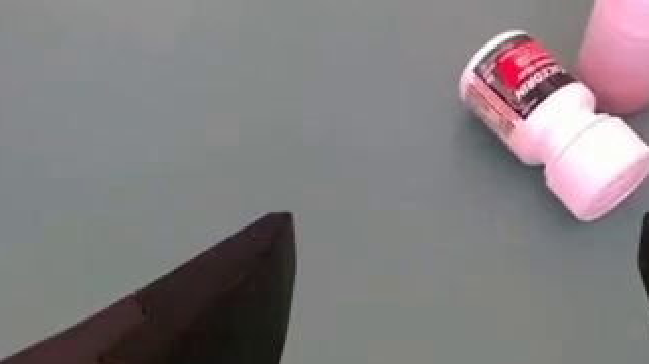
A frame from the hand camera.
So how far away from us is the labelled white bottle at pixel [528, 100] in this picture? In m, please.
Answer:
0.221 m
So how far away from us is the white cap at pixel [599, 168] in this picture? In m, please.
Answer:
0.208 m
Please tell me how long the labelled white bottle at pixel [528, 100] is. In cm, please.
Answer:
7.0 cm
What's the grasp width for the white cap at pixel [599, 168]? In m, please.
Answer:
0.032 m
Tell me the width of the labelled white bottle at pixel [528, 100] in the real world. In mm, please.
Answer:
34 mm
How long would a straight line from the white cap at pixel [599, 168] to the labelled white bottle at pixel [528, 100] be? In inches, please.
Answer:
1.3 in
